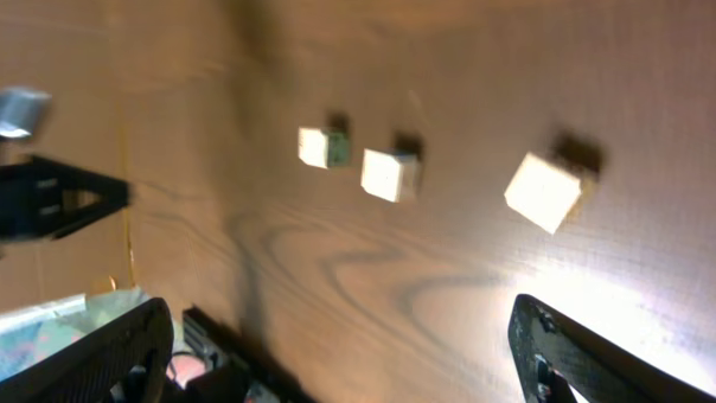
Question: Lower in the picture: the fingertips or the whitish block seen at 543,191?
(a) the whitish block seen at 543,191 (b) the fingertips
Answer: b

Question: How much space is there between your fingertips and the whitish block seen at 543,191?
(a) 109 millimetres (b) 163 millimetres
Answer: b

